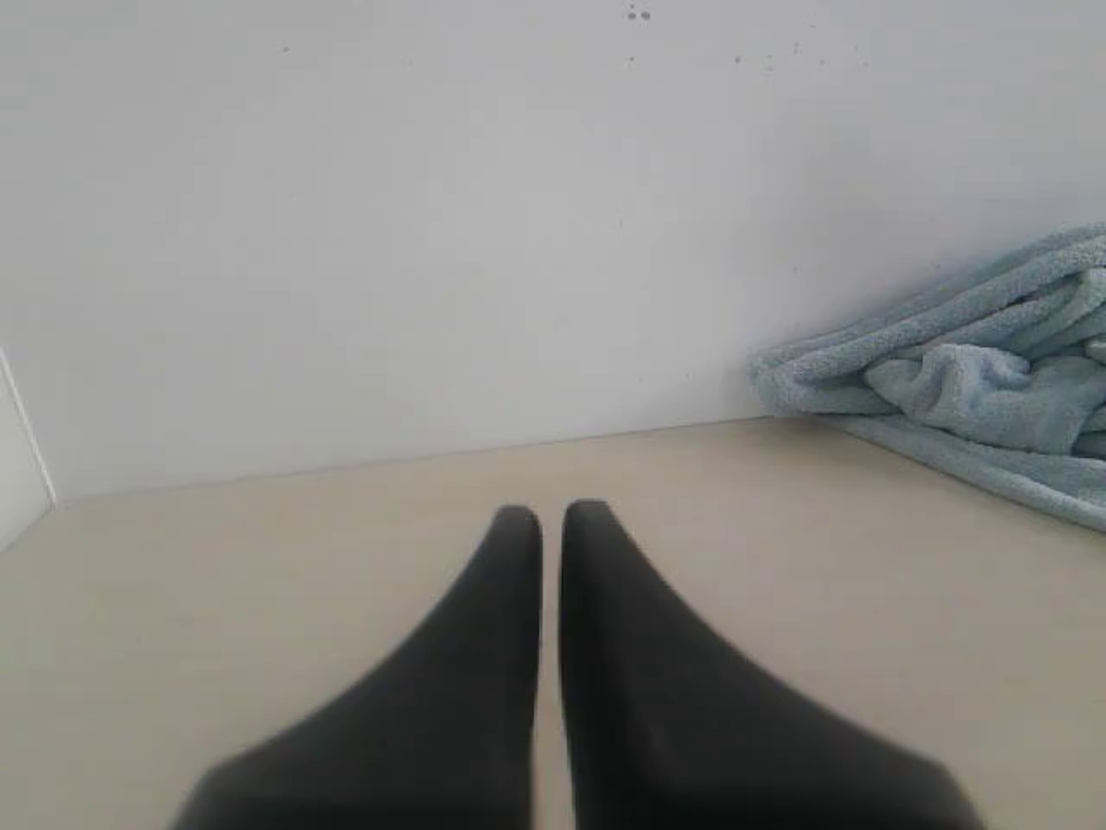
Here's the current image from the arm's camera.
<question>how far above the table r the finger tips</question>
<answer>225 mm</answer>
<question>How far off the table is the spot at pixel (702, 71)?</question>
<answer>277 mm</answer>
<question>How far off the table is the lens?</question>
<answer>296 mm</answer>
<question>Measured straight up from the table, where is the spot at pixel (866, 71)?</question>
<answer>262 mm</answer>
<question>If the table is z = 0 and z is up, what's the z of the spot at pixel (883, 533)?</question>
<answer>0 mm</answer>
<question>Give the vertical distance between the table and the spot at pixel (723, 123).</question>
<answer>240 mm</answer>
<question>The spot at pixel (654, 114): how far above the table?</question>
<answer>252 mm</answer>
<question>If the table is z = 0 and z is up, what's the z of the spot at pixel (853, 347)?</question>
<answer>67 mm</answer>
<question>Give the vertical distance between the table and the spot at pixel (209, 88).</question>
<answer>308 mm</answer>
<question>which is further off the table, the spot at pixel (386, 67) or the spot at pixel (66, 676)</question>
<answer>the spot at pixel (386, 67)</answer>
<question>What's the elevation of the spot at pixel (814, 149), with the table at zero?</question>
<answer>213 mm</answer>
